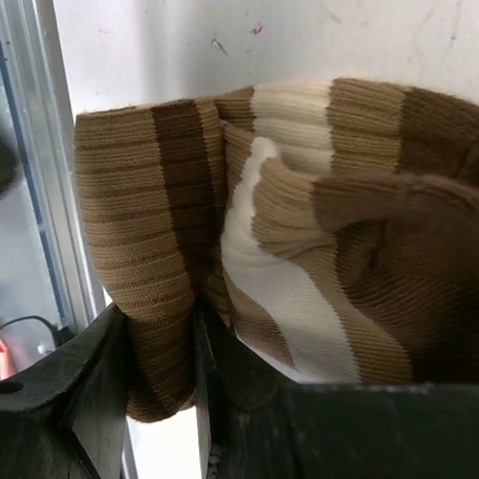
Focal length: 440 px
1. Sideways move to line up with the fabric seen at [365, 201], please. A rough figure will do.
4 centimeters right
